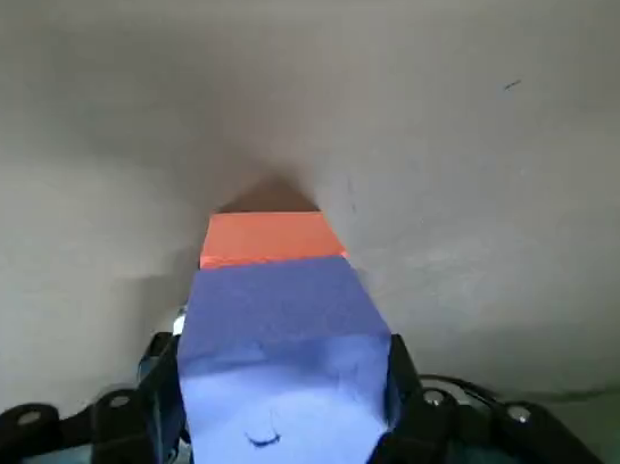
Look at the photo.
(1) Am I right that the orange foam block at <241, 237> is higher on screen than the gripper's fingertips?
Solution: Yes.
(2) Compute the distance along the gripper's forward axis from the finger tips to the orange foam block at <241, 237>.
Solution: 0.043 m more.
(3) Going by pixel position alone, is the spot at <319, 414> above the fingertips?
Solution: No.
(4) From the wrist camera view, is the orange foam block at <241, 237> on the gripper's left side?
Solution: yes
